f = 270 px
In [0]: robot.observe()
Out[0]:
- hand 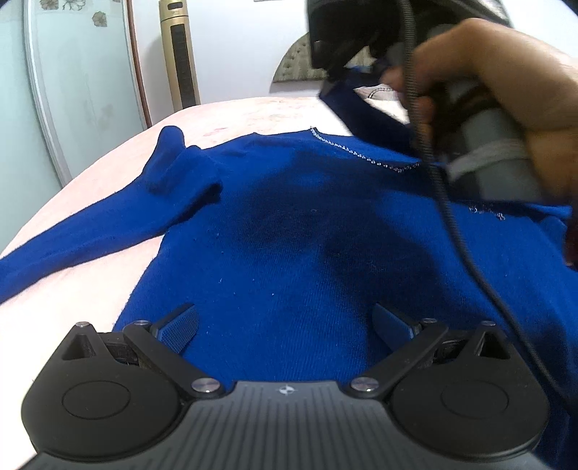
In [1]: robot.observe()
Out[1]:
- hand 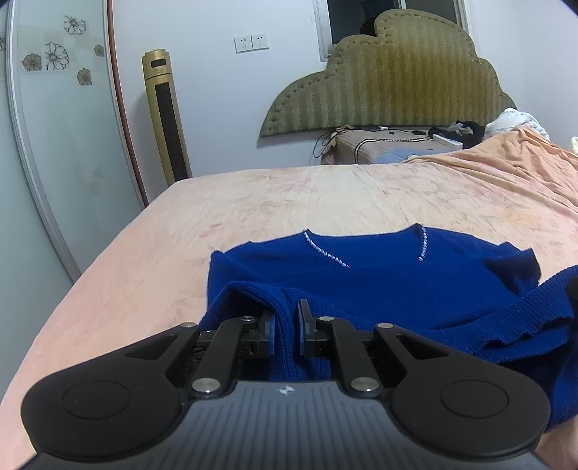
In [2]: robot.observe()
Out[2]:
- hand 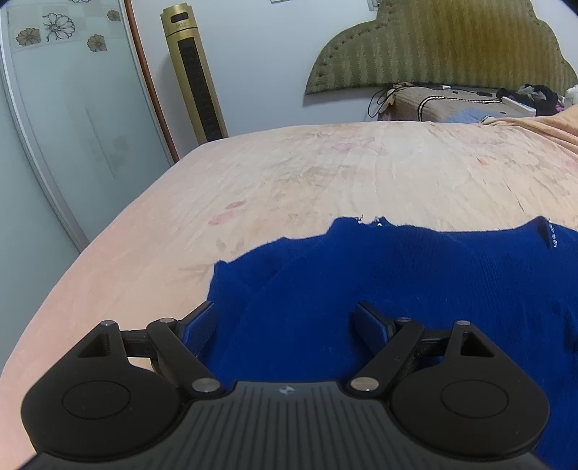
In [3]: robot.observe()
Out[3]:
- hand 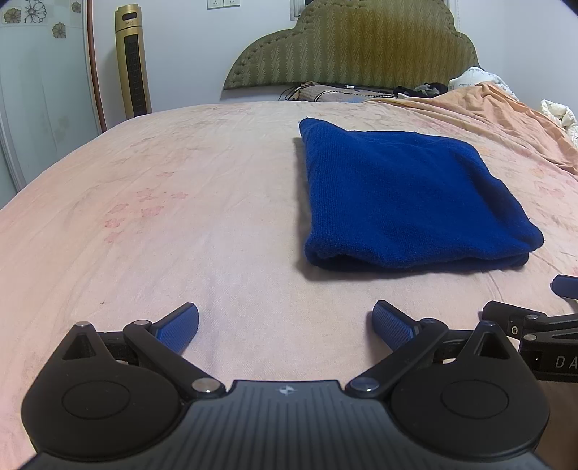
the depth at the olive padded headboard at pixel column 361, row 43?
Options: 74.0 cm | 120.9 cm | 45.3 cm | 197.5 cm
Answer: 120.9 cm
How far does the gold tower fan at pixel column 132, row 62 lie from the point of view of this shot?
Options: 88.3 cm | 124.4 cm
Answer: 88.3 cm
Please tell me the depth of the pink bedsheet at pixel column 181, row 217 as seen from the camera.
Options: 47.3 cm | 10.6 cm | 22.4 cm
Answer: 22.4 cm
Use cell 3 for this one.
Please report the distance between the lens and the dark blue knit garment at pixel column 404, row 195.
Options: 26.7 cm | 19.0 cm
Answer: 19.0 cm
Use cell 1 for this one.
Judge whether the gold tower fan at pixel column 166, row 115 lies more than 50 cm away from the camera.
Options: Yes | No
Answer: Yes
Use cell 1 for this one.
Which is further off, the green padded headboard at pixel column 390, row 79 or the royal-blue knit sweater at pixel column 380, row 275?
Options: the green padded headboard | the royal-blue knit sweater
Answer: the green padded headboard
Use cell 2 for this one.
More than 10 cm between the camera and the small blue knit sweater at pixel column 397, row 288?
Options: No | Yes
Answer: Yes
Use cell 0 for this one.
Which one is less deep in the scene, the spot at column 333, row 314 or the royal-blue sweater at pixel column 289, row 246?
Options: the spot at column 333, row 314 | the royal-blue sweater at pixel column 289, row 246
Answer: the spot at column 333, row 314
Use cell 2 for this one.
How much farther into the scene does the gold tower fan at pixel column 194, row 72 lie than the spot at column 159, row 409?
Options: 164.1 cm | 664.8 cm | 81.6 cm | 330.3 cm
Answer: 81.6 cm
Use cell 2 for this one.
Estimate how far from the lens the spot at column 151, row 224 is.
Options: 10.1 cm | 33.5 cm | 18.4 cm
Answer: 33.5 cm
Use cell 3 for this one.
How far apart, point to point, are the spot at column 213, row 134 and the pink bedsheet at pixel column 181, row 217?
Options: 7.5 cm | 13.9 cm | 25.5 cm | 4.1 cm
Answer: 25.5 cm
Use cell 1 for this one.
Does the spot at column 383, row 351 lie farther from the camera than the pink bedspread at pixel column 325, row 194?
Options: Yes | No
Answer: No
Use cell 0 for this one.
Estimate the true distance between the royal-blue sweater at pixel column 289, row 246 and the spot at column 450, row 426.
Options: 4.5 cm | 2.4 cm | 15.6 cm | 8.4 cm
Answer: 15.6 cm
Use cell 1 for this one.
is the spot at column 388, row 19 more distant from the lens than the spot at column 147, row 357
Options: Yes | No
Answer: Yes
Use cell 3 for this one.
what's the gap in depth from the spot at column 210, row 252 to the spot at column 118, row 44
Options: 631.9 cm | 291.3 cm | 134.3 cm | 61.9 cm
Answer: 61.9 cm
